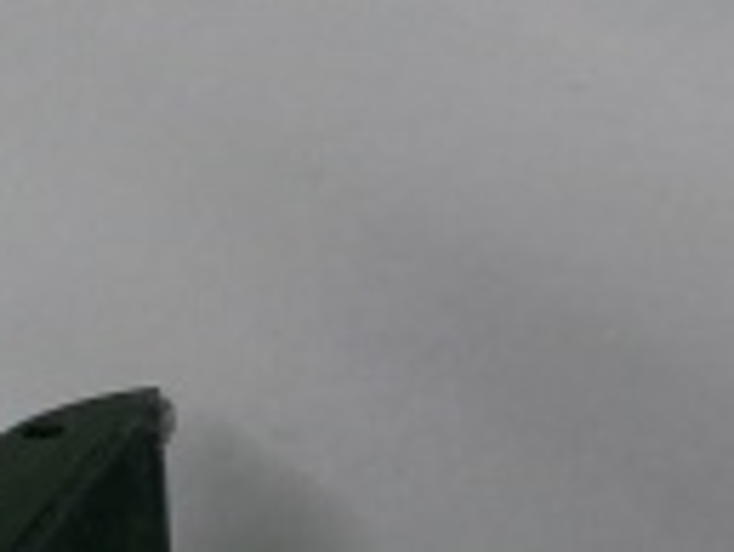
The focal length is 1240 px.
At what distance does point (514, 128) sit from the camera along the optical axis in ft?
0.433

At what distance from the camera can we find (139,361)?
11.9 centimetres

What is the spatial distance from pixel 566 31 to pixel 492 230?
29 mm

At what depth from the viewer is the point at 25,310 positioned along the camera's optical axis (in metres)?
0.124

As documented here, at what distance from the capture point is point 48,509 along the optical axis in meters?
0.073

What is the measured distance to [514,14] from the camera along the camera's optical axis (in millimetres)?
141

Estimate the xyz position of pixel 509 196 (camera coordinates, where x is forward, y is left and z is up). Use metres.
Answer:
(0.127, -0.015, 0.008)

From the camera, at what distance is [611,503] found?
10.7 centimetres

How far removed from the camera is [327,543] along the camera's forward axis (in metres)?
0.107

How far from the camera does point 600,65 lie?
0.446 feet

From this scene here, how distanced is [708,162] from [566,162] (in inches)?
0.58

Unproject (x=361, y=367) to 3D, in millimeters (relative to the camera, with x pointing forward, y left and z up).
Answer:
(117, 0, -9)

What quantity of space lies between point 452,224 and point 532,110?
17mm

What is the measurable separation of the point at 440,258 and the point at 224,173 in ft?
0.082

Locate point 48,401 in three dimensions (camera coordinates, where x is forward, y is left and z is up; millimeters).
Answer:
(118, 29, -12)

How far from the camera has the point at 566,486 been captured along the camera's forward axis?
0.108 metres
